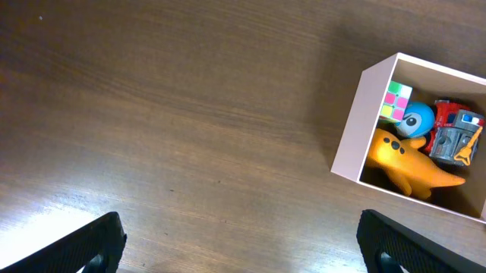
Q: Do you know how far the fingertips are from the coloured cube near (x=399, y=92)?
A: 38.1 centimeters
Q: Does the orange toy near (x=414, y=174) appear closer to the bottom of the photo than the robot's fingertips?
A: no
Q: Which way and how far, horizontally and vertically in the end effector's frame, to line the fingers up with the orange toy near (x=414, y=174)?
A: right 25.5 centimeters, then down 13.9 centimeters
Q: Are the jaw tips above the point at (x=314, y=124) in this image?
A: no
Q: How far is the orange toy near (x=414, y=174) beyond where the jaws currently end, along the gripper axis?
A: 23.4 centimeters
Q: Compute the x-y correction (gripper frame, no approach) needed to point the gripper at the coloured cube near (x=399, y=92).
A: right 23.7 centimeters, then down 3.1 centimeters
